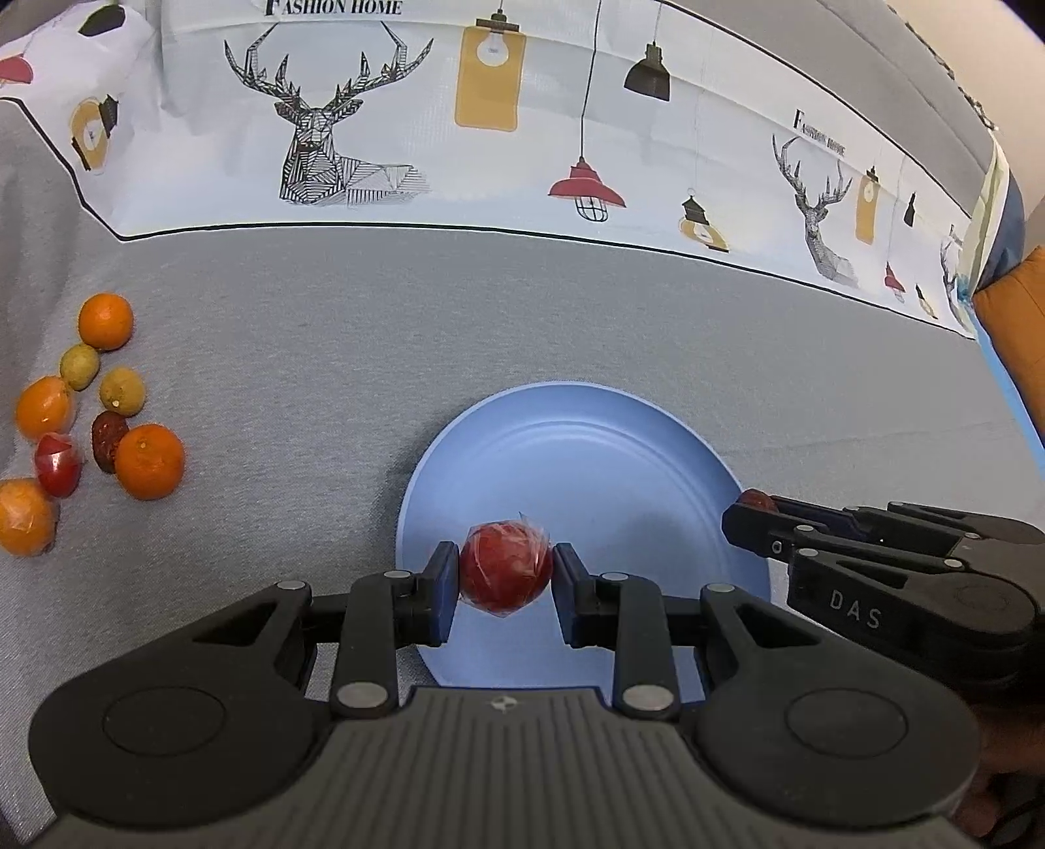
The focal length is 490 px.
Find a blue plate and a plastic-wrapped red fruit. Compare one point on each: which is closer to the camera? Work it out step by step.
Blue plate: pixel (593, 464), depth: about 27.0 cm
Plastic-wrapped red fruit: pixel (506, 558), depth: about 14.2 cm
Compare the depths: 14.2 < 27.0
Closer: plastic-wrapped red fruit
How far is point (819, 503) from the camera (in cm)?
31.2
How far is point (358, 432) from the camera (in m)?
0.248
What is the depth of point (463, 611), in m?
0.212
